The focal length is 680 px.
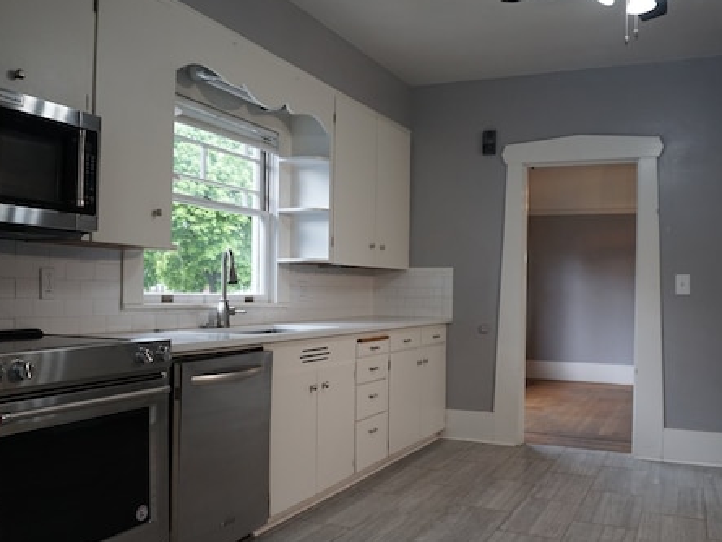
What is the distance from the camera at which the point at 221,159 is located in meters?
3.60

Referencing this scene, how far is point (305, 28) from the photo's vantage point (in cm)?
389

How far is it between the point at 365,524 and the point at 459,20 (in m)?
2.80

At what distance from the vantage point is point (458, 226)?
5.05 m

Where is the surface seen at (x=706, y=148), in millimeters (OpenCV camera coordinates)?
(2262, -800, 4405)

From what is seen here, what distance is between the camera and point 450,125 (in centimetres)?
512

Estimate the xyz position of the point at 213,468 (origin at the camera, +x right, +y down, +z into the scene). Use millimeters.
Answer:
(-559, 748, 2550)

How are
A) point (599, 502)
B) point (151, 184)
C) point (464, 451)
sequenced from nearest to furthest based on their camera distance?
1. point (151, 184)
2. point (599, 502)
3. point (464, 451)

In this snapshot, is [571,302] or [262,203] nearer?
[262,203]

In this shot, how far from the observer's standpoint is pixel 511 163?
16.1 ft

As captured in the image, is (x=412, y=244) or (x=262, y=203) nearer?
(x=262, y=203)

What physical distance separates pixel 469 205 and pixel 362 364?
71.9 inches

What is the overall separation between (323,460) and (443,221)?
2.34 m

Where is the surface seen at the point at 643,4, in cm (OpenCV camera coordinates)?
(117, -110, 281)

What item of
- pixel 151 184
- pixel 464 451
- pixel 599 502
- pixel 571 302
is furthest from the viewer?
pixel 571 302

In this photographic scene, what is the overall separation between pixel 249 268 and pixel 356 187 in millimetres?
900

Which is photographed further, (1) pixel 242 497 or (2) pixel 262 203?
(2) pixel 262 203

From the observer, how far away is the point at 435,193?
16.9 feet

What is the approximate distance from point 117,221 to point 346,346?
1.43m

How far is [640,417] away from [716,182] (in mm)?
1624

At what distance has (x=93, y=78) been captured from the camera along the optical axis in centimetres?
244

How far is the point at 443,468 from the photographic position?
4146 mm

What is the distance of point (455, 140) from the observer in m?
5.10
